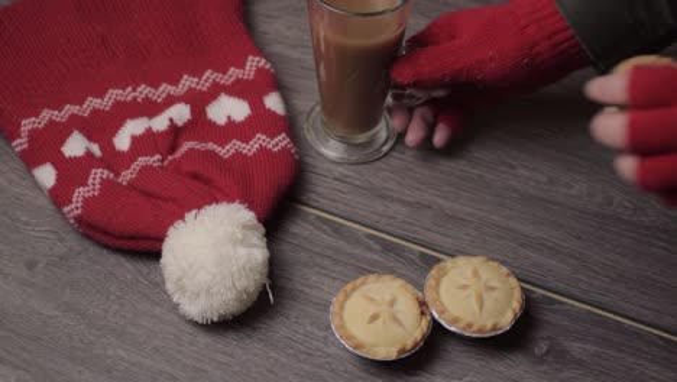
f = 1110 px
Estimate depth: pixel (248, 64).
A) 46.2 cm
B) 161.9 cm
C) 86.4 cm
C
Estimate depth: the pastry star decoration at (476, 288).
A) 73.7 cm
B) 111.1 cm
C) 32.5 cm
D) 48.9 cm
A
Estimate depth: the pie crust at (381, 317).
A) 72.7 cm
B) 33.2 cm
A
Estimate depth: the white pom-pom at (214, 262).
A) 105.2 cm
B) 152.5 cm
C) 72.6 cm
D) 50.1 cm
C
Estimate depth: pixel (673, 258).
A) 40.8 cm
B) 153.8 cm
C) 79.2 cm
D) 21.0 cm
C
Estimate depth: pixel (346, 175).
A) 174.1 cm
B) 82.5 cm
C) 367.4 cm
B
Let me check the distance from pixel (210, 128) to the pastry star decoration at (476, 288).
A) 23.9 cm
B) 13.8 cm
A
